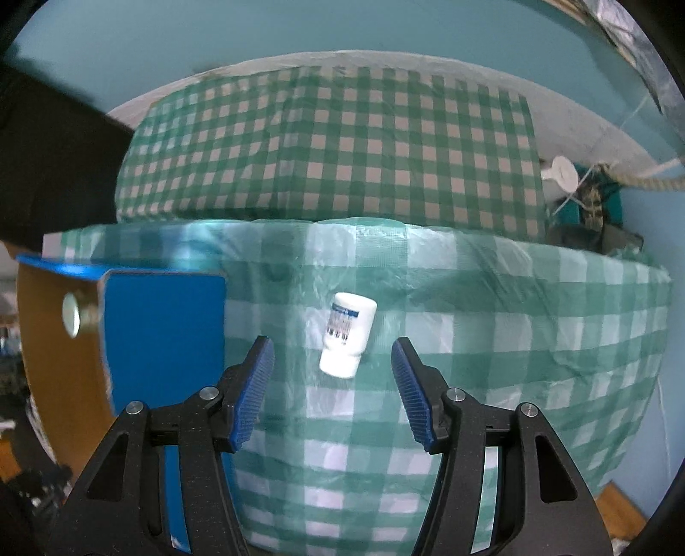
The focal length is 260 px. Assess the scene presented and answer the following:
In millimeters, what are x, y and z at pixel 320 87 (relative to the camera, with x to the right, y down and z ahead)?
(-27, -439, 498)

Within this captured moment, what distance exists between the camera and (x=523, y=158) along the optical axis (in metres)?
0.437

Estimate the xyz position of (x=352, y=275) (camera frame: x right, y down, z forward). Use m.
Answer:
(0.013, -0.001, 0.174)

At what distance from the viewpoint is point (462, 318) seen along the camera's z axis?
0.164 m

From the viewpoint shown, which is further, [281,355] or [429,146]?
[429,146]

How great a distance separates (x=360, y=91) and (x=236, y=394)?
0.629 meters

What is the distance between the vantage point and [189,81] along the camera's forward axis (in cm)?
54.1

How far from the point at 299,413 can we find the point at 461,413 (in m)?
0.145

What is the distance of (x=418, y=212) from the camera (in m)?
0.484

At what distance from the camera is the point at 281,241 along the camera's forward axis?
7.12 inches

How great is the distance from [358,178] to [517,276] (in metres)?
0.408

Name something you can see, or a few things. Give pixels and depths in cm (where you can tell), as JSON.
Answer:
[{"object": "rope", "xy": [650, 181]}, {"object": "green checked cloth", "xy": [492, 342], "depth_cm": 16.0}, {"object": "white disc", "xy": [563, 171]}, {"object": "small white bottle", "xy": [347, 333], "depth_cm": 15.0}]

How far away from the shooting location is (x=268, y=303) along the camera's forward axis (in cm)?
18.3

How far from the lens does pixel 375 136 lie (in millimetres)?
501

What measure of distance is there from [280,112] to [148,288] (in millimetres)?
562

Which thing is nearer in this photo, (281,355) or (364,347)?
(364,347)

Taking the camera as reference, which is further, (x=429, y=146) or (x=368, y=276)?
(x=429, y=146)

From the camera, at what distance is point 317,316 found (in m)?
0.178
